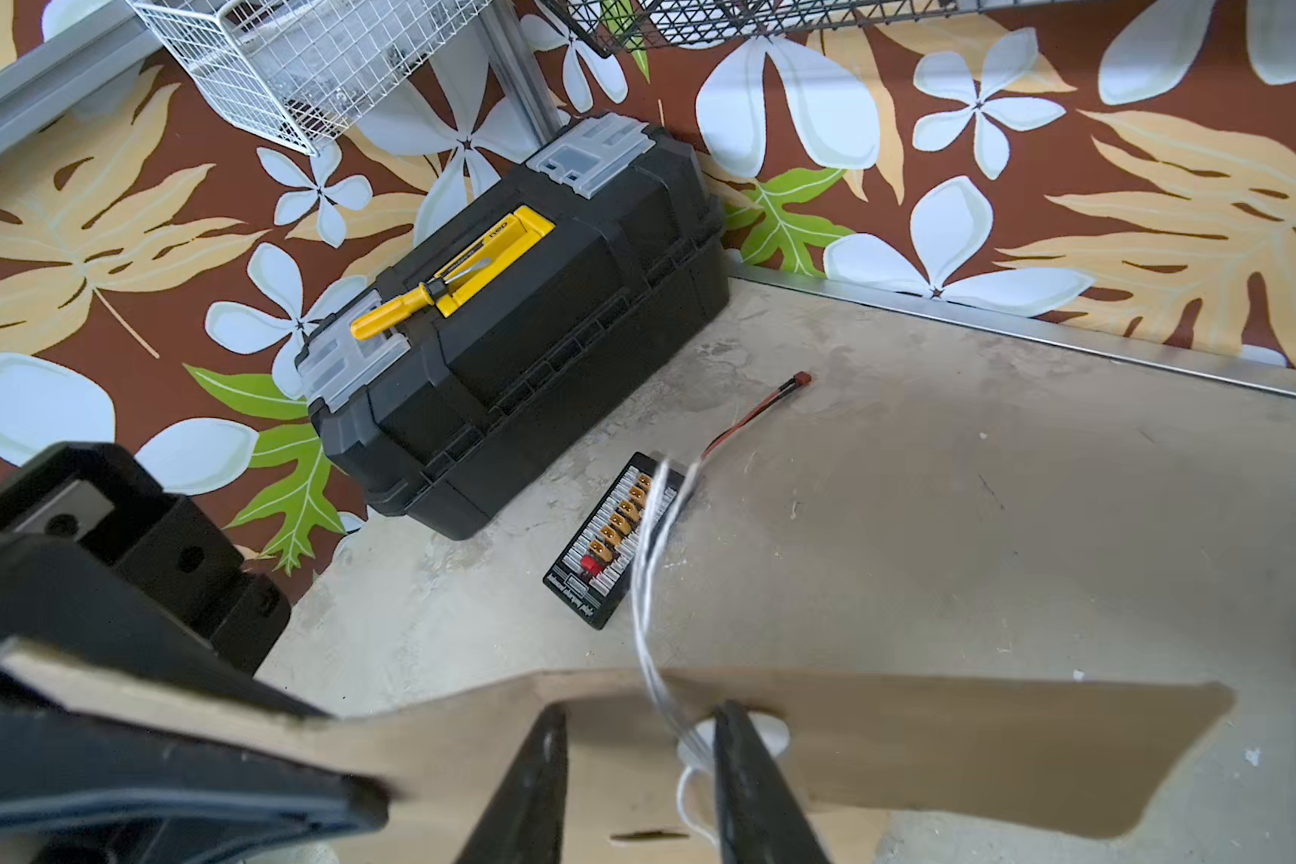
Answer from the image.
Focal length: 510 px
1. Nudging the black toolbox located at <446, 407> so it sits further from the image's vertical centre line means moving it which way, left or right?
left
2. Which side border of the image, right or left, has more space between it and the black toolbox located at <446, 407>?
right
